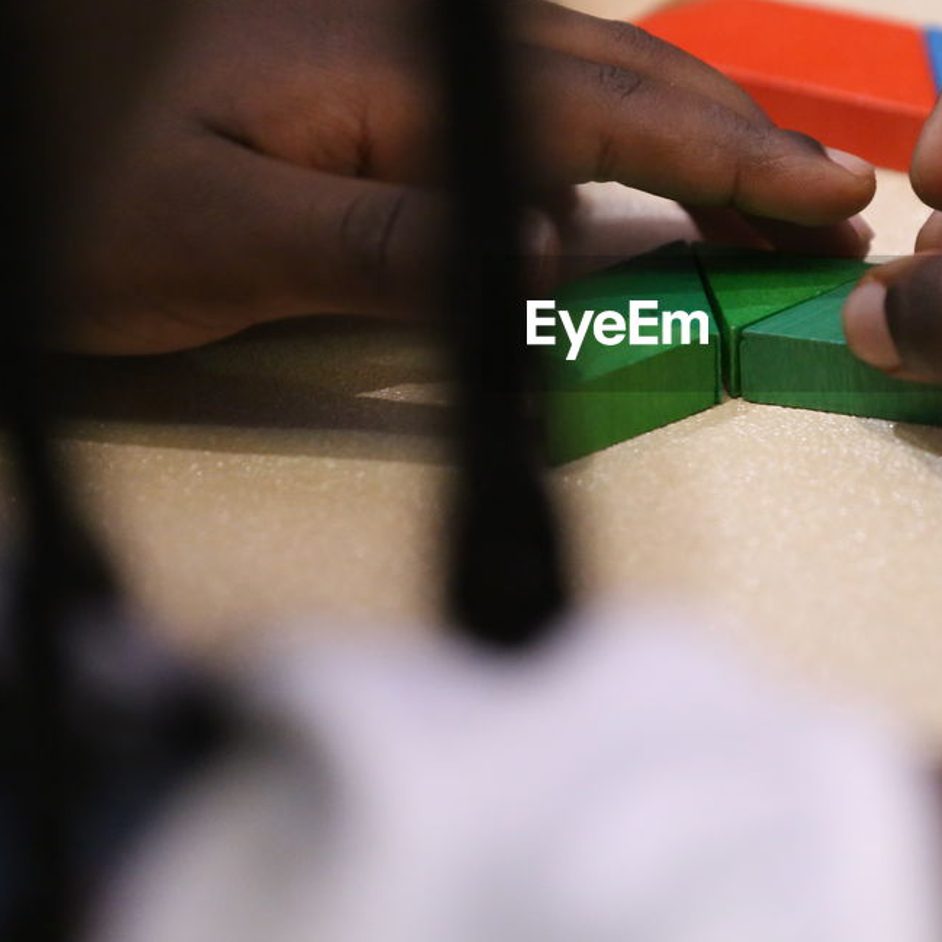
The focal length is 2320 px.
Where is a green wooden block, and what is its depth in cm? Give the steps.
Location: (626, 366)
Edge pixels: (556, 463), (694, 260)
Size in pixels = √((694 − 556)² + (463 − 260)²) = 245 px
Actual size ≈ 2.9 cm
Depth = focal length × actual size ÷ size in pixels = 2320 × 2.9 ÷ 245 = 27.5 cm
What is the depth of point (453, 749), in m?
0.182
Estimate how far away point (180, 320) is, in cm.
27.6
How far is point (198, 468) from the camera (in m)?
0.275
